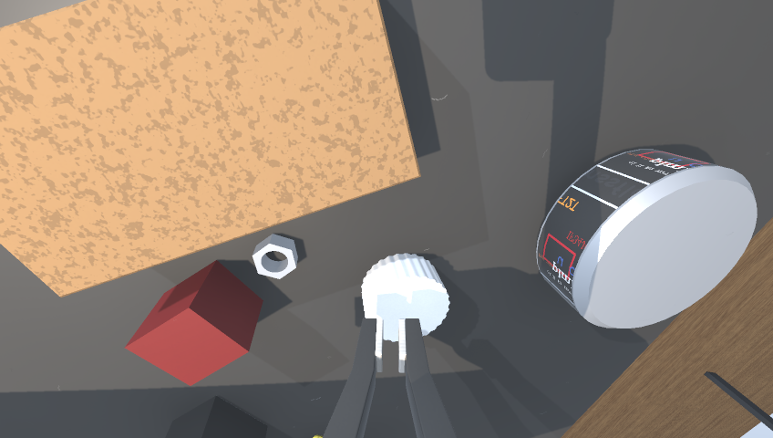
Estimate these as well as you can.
To center on the cube at (199, 325), the arm must translate left.
To line up with the nut, the gripper must shift left.
Measured along the approach axis, the fingertips are short of the nut by 2.2cm.
The side offset from the fingertips to the spot at (301, 78) works out to 2.4cm to the left.
To grasp the box at (188, 127), the jaws have to slide left.
